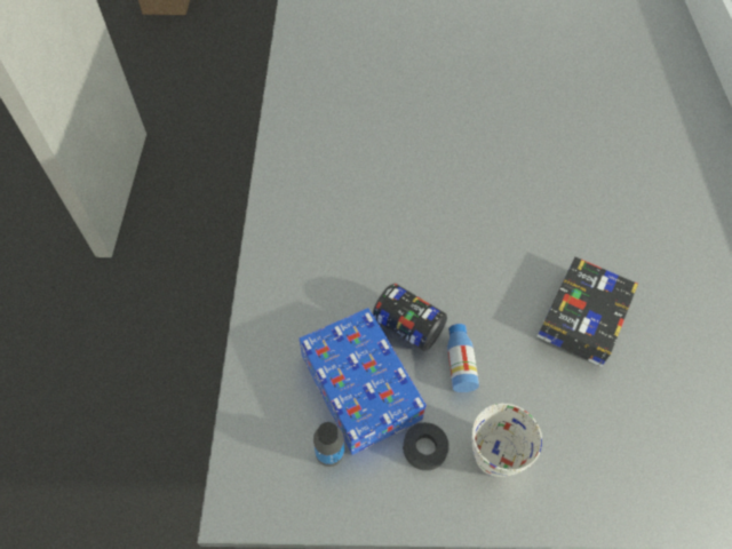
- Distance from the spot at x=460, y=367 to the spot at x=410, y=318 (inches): 4.5
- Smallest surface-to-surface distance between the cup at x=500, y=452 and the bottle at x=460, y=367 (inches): 2.6
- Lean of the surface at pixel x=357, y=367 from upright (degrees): 90
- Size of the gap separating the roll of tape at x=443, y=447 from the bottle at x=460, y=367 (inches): 2.7
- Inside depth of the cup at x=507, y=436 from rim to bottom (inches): 3.3
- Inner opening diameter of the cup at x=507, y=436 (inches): 3.8
